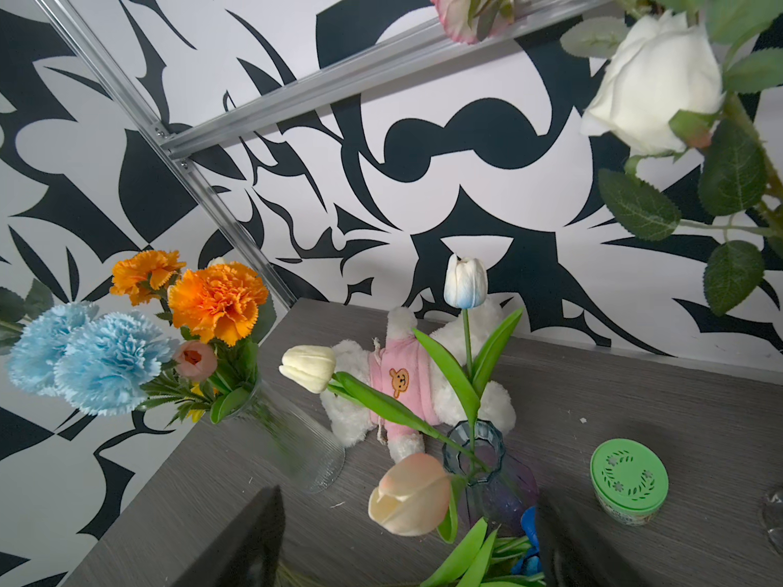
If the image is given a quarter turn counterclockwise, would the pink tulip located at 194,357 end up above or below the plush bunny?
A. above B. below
B
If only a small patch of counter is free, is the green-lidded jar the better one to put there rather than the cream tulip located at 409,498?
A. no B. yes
A
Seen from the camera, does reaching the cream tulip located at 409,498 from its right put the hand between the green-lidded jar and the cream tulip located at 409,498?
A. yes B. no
A
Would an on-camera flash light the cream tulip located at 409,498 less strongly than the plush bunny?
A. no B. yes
A
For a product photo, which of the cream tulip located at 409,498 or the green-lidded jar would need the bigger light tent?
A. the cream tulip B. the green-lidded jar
B
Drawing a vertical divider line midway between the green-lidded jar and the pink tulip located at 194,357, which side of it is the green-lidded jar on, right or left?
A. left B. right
B
